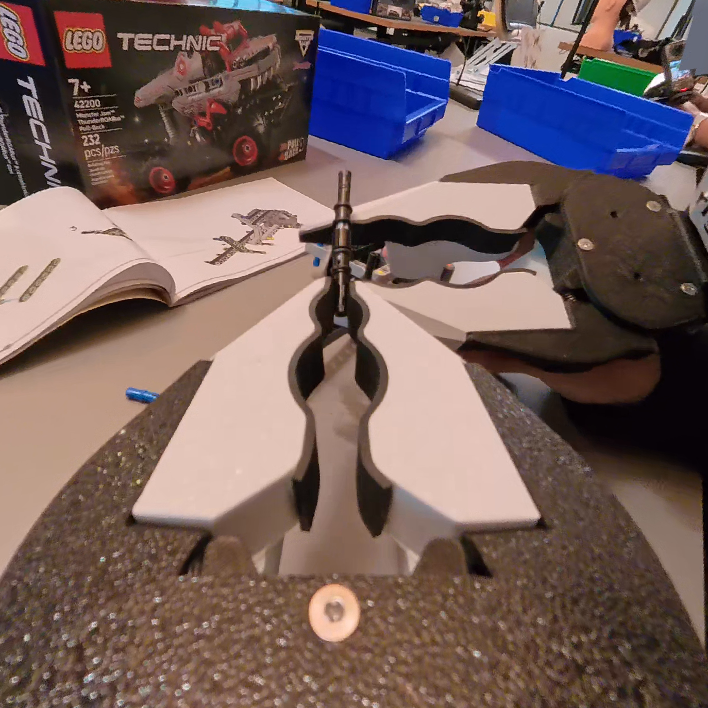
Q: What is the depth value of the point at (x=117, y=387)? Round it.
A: 8 in
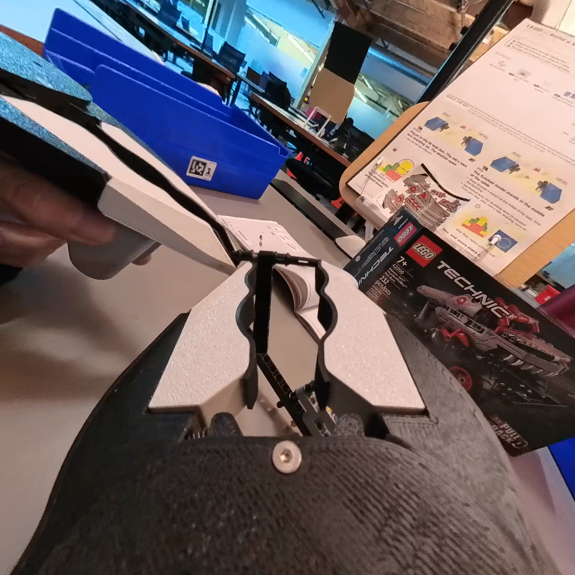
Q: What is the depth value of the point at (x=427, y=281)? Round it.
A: 12 in
